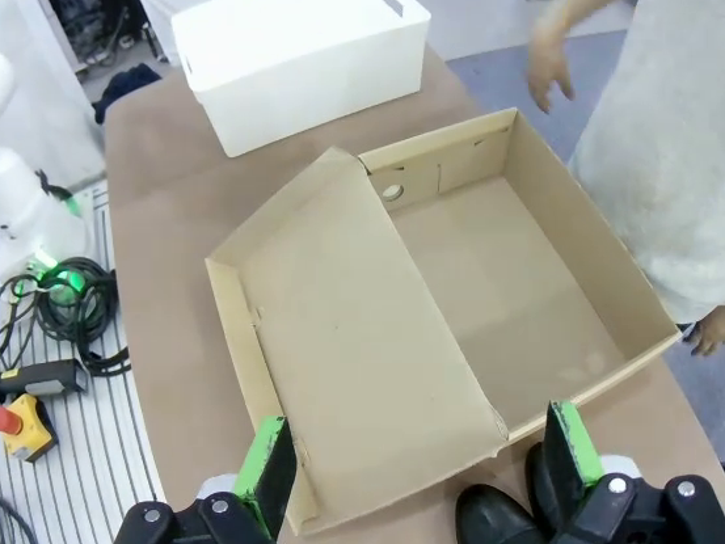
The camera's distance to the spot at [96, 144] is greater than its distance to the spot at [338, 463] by 1.440 meters.
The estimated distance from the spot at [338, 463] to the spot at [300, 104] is 0.484 meters.
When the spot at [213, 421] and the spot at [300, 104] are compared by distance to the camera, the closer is the spot at [213, 421].
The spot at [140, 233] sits 0.634 meters from the camera.
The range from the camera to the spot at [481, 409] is 0.369 meters.
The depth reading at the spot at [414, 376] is 0.406 meters.
